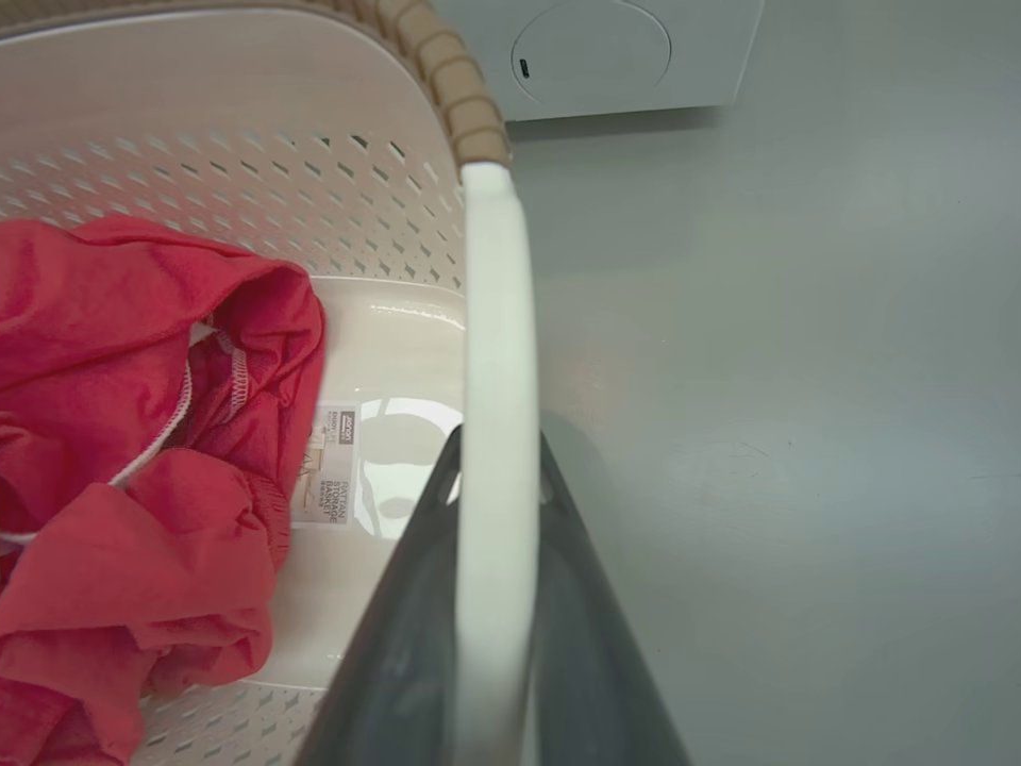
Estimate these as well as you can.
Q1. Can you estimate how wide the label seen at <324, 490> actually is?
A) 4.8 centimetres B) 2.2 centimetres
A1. B) 2.2 centimetres

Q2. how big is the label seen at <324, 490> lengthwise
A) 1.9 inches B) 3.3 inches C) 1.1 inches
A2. A) 1.9 inches

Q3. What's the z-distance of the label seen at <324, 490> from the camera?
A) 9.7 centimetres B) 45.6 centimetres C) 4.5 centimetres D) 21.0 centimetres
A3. D) 21.0 centimetres

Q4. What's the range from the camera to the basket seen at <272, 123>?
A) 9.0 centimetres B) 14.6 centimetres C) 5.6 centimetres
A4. B) 14.6 centimetres

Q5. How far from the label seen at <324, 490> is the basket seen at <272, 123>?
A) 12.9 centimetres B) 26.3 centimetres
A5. A) 12.9 centimetres

